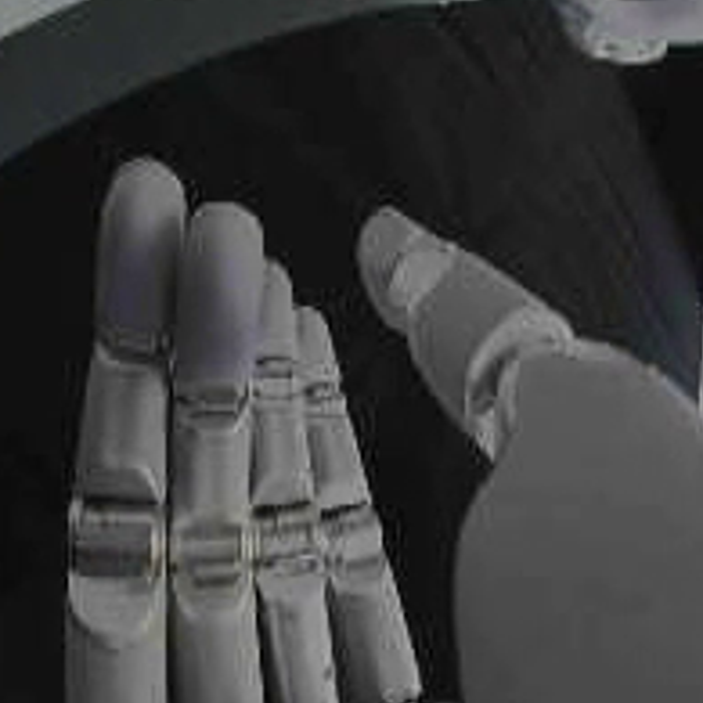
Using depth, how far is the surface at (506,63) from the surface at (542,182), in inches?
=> Around 13.3 in.
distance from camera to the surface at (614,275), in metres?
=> Around 1.701 m.
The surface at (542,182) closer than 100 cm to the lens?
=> No.
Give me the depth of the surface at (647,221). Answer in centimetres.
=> Around 205.6 cm.
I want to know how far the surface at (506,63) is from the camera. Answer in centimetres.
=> Around 144.3 cm.
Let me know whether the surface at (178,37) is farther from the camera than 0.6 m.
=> No.
